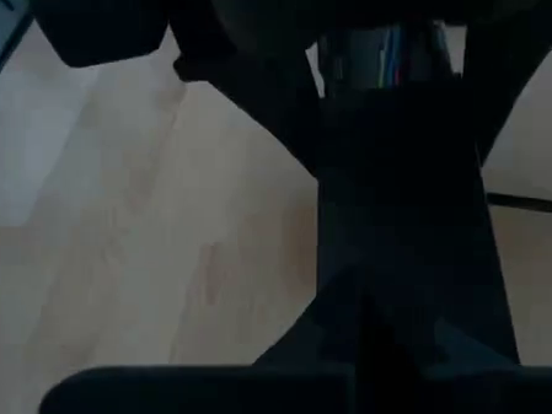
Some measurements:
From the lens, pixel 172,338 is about 16.2 cm away.
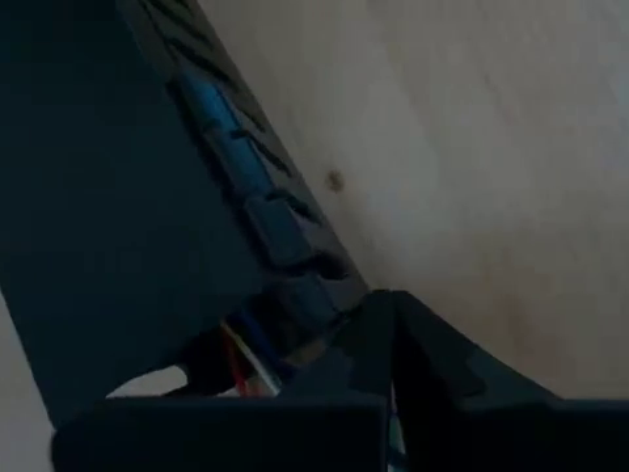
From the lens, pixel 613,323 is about 8.8 cm away.
